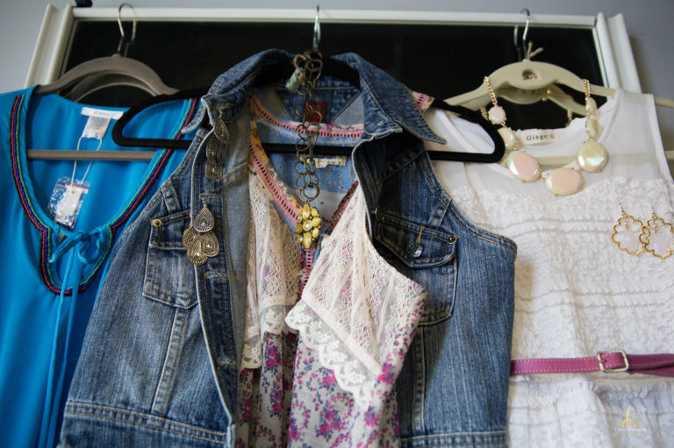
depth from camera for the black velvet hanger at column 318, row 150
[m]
0.639m
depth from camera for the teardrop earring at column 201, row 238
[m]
0.576m
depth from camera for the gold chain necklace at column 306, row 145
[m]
0.649m
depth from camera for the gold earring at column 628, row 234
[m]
0.614m
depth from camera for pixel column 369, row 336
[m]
0.508m
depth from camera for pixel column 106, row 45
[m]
0.807m
